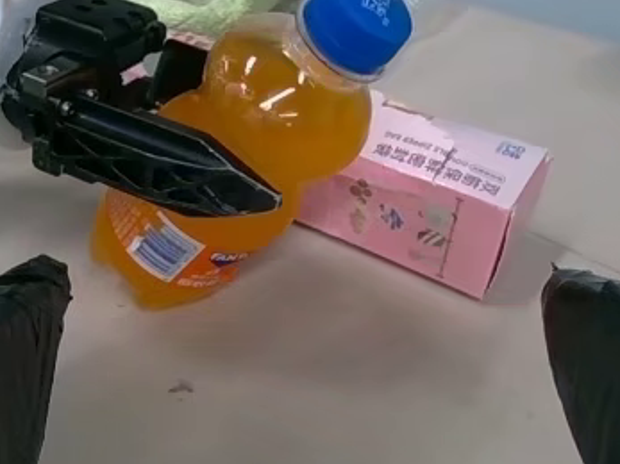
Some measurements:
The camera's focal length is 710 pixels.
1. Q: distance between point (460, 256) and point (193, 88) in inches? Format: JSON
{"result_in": 5}
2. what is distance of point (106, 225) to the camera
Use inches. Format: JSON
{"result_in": 11}
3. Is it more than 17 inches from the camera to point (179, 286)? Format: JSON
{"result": false}
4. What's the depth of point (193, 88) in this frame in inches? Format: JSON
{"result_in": 10}
